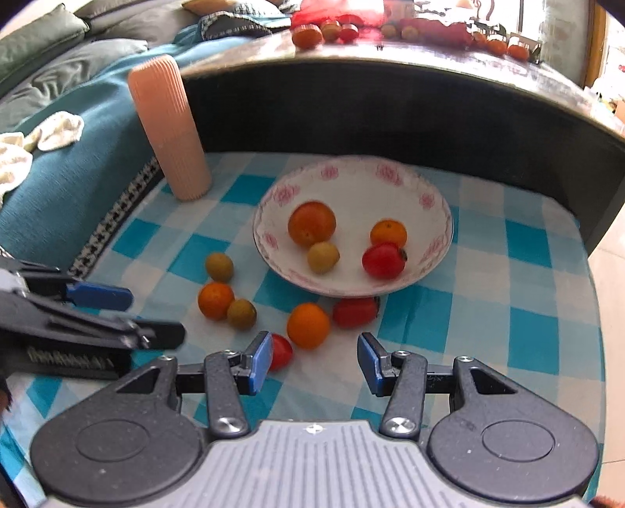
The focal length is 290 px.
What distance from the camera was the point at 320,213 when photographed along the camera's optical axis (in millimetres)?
250

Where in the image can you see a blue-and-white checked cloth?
(488,274)

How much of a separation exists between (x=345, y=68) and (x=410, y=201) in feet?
0.520

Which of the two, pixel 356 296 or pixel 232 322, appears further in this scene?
pixel 232 322

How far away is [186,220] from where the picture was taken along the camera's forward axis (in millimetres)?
334

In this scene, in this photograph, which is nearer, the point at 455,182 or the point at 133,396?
the point at 133,396

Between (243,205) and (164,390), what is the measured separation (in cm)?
29.4

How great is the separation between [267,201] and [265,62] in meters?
0.166

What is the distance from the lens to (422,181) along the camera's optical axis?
0.912ft

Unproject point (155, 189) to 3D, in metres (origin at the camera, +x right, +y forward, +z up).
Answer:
(-0.236, 0.375, 0.123)

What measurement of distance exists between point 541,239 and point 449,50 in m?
0.287

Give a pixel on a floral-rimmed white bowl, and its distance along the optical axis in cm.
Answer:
[352, 183], 31.5 cm

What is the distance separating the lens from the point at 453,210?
0.949ft

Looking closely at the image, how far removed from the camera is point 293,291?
258 millimetres

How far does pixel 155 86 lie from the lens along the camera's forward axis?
222mm

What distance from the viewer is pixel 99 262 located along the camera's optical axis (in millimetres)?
304

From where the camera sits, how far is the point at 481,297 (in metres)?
0.228

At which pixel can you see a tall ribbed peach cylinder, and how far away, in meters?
[167,129], 0.266 meters

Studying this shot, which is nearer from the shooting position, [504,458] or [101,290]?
[504,458]

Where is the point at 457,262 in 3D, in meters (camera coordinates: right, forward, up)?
(0.136, 0.252, 0.009)
